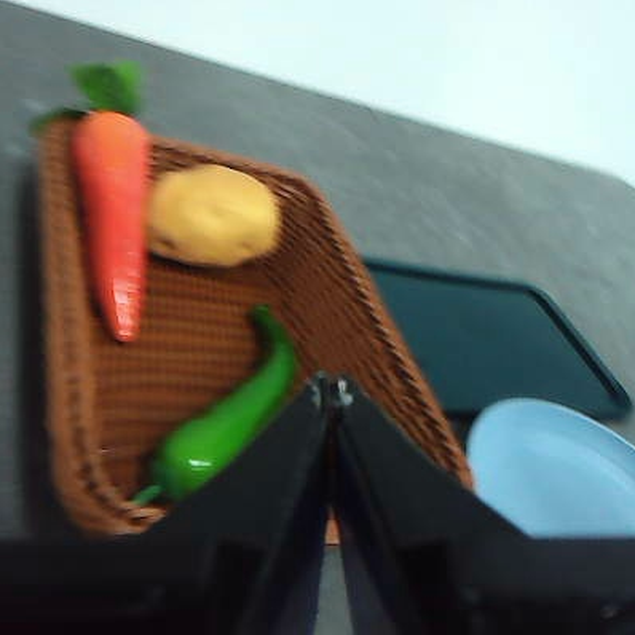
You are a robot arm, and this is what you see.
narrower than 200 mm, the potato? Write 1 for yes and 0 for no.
1

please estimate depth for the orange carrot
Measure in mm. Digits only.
402

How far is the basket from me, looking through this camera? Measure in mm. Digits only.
416

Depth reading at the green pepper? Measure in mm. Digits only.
341

